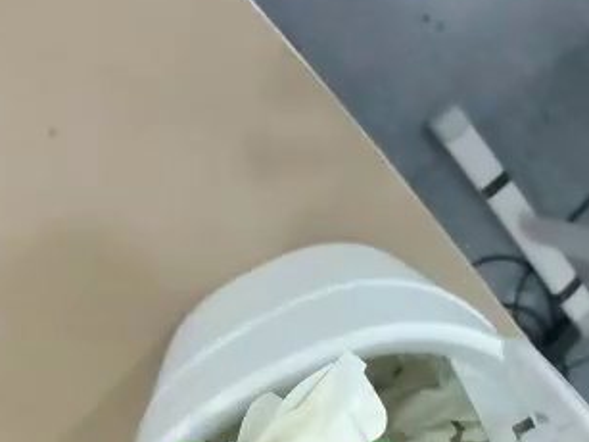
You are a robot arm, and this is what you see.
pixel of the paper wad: (300, 425)
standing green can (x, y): Not in frame
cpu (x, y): Not in this picture
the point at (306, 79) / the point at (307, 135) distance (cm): 2
